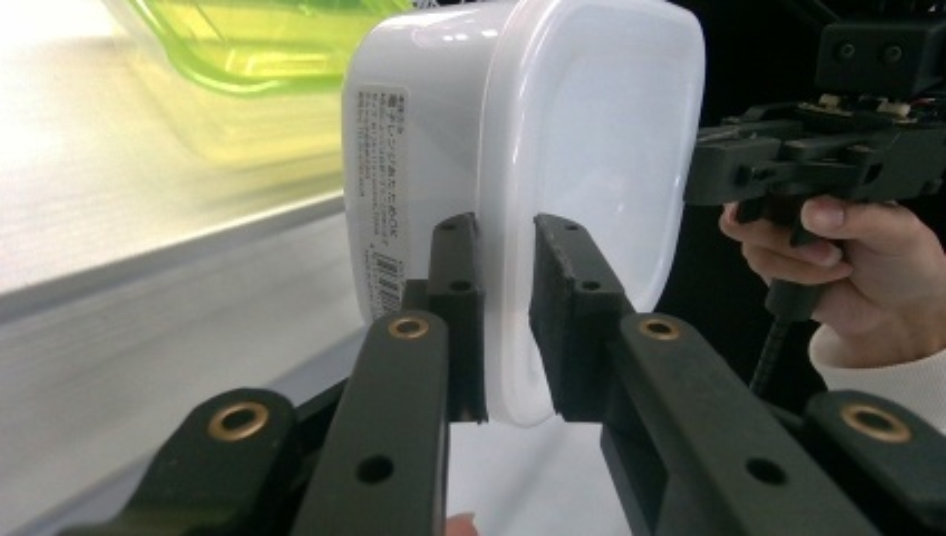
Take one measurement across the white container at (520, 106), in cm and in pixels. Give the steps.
Real size ~ 12.9 cm
Edge pixels: (349, 212), (679, 212)
Size in the image = 679 - 349 = 330 px
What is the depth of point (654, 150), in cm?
18.1
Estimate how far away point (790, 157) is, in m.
0.195
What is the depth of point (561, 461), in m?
0.449
